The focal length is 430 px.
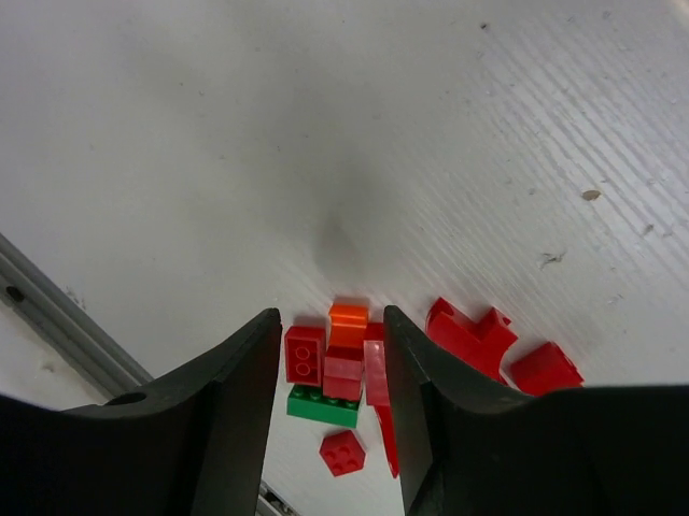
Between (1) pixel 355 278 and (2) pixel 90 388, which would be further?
(2) pixel 90 388

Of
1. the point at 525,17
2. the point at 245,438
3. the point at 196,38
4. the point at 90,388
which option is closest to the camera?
the point at 245,438

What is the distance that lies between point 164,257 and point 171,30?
9.4 cm

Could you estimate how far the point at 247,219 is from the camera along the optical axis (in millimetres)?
180

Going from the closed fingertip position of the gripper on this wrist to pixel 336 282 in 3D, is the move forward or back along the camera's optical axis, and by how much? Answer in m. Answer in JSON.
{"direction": "forward", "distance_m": 0.032}

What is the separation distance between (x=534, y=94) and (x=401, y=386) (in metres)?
0.115

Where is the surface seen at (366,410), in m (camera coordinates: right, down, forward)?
(0.009, 0.070, 0.199)

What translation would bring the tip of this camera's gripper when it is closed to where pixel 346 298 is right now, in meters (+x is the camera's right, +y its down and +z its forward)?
(0.005, -0.003, 0.034)

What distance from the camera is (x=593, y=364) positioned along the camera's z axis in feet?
0.566

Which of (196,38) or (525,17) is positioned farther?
(196,38)

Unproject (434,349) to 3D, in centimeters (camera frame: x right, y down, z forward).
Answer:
(2.1, 2.1, 10.1)

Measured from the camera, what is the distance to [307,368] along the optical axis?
0.614 feet

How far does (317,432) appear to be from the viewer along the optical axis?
0.208m

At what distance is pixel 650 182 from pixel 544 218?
37mm

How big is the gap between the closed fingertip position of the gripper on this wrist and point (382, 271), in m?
0.037

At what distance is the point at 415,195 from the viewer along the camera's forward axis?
0.539ft

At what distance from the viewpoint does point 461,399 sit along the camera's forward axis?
69 mm

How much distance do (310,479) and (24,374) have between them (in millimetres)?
165

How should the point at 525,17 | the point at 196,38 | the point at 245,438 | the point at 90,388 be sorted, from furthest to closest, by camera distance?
the point at 90,388
the point at 196,38
the point at 525,17
the point at 245,438

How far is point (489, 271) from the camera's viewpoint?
6.63 inches

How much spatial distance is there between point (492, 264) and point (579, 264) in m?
0.032

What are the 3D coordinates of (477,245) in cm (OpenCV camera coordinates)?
(5.1, -0.6, 16.6)

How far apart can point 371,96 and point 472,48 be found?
0.123 feet

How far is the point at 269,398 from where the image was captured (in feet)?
0.386

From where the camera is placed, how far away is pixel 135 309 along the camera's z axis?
0.205m

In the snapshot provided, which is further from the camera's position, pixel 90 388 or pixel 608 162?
pixel 90 388

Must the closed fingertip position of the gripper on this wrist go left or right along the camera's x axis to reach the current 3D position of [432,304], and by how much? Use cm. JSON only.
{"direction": "right", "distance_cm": 4.1}
